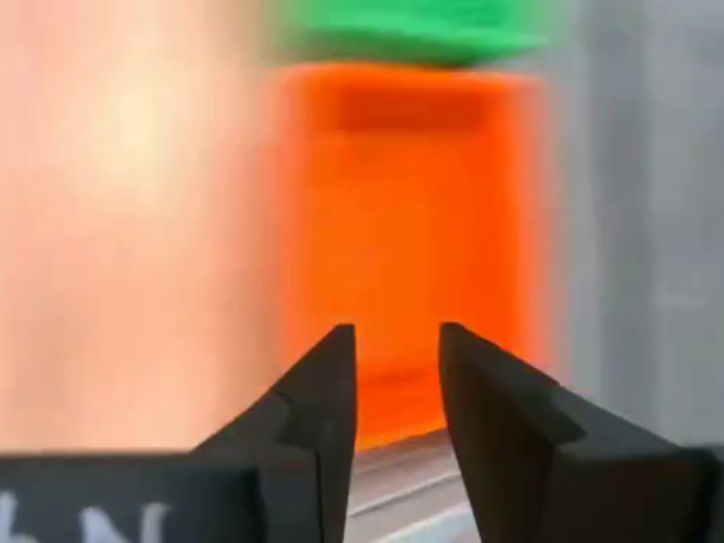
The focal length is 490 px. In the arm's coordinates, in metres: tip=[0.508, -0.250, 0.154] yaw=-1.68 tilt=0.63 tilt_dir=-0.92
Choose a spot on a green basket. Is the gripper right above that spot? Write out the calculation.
Green basket: at (400, 30)
Where the gripper would land: (226, 325)
Offset right in the picture ≈ 0.072 m
Offset up in the picture ≈ 0.150 m
Picture right, in the arm's axes = (cos(yaw), sin(yaw)) = (cos(-1.68), sin(-1.68)) = (-0.109, -0.994)
Picture up, in the arm's axes = (-sin(yaw), cos(yaw)) = (0.994, -0.109)
Move = offset right × picture right + offset up × picture up = 0.072 × (-0.109, -0.994) + 0.150 × (0.994, -0.109) = (0.141, -0.088) m
New position = tip + move = (0.508, -0.250) + (0.141, -0.088) = (0.649, -0.338) m
Distance to move = √(0.141² + (-0.088)²) = 0.166 m
Lined up (within 0.02 m)? 0.166 ≥ 0.02, so no
